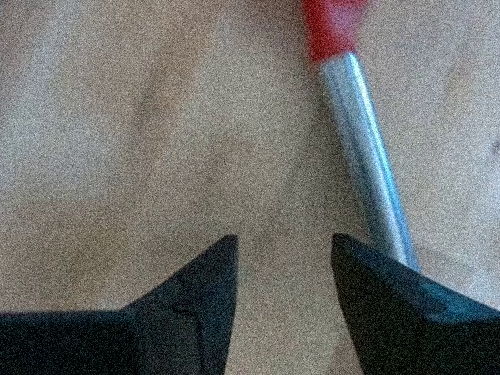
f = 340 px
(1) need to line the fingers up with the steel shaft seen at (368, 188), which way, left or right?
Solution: right
